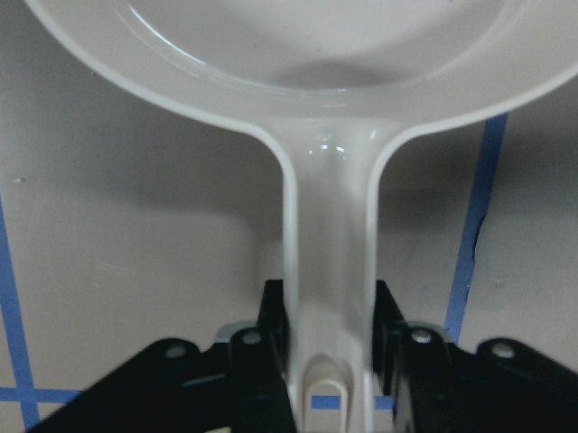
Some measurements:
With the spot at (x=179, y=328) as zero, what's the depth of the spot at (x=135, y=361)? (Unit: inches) -4.9
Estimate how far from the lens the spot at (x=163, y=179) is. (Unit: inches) 7.9
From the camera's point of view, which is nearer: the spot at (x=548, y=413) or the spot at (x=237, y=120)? spot at (x=548, y=413)
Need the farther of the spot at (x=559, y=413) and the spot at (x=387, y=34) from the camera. spot at (x=387, y=34)
